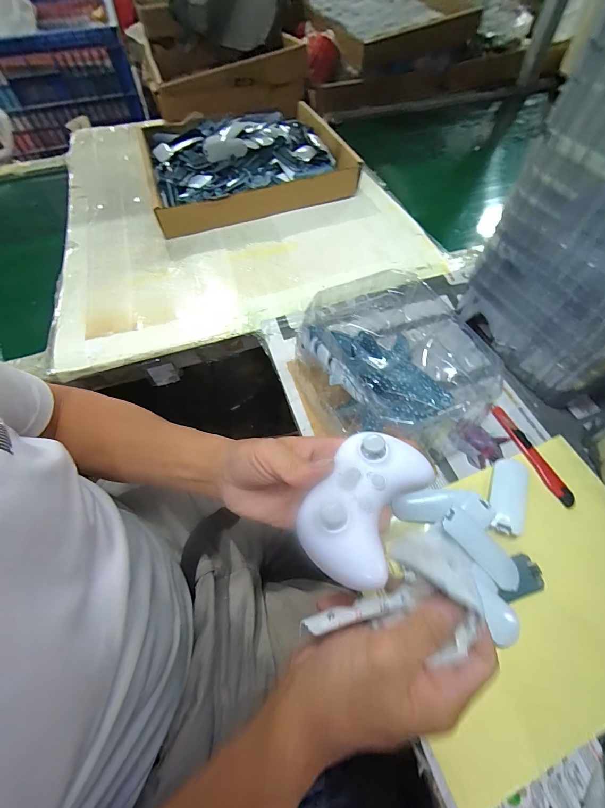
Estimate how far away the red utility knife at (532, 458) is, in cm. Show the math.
Edge pixels: (491, 407), (573, 506)
Actual span across the view ≈ 14.4 cm
Apparent span = √((573 − 491)² + (506 − 407)²) = 129 px
Focal length ≈ 340 px
Distance = focal length × actual span / apparent span = 340 × 14.4 / 129 = 38.0 cm
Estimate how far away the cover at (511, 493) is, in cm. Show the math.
Edge pixels: (512, 458), (505, 534)
Actual span across the view ≈ 8.0 cm
Apparent span = √((512 − 505)² + (534 − 458)²) = 76 px
Distance = focal length × actual span / apparent span = 340 × 8.0 / 76 = 35.8 cm
